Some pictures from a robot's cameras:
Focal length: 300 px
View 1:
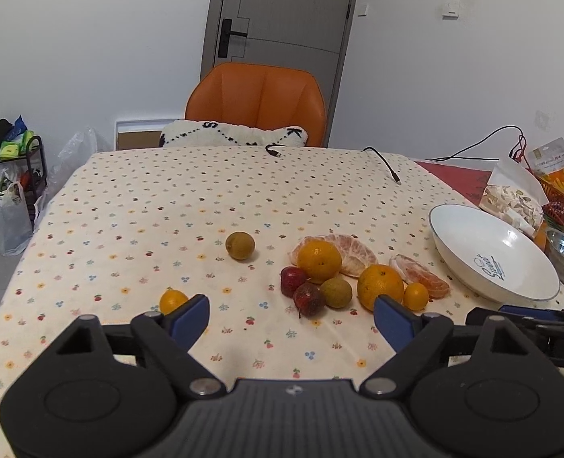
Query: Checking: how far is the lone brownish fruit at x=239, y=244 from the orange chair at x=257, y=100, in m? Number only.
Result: 0.862
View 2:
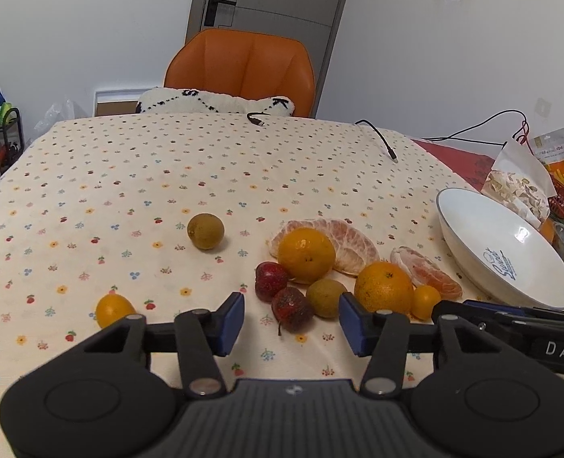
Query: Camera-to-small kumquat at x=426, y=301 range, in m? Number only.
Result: 0.195
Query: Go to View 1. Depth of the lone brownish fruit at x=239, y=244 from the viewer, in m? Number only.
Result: 0.278
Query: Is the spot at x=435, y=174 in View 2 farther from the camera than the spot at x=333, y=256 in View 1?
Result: yes
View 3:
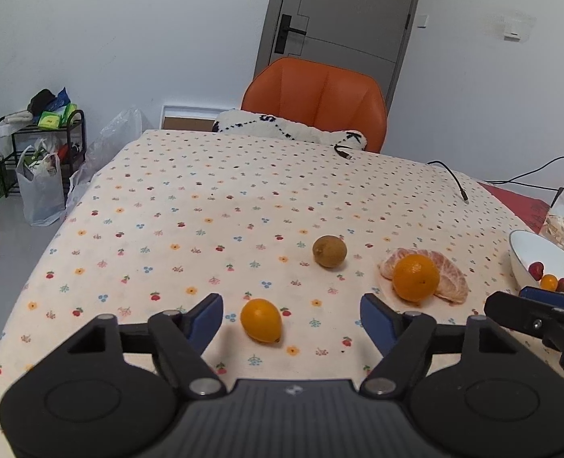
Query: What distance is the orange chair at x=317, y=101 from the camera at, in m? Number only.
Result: 0.962
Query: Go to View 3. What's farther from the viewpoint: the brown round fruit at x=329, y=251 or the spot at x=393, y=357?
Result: brown round fruit at x=329, y=251
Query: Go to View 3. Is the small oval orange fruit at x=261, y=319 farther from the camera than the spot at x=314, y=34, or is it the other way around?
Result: spot at x=314, y=34
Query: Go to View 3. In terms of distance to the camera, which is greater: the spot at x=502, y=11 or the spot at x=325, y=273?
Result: spot at x=502, y=11
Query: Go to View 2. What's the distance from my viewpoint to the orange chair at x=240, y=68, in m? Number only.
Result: 0.883
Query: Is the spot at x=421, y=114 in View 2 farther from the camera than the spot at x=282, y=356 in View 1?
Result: yes
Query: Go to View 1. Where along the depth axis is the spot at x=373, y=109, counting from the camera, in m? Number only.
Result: 1.522
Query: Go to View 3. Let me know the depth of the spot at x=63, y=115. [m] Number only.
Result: 1.256
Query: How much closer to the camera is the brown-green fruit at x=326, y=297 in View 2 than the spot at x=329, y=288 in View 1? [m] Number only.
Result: 0.061
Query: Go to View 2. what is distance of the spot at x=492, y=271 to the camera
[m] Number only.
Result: 0.199
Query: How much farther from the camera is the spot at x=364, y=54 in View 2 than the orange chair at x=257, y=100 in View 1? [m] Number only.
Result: 0.384
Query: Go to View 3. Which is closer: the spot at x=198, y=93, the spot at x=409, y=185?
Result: spot at x=409, y=185
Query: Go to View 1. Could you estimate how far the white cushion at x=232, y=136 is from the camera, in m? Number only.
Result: 0.916
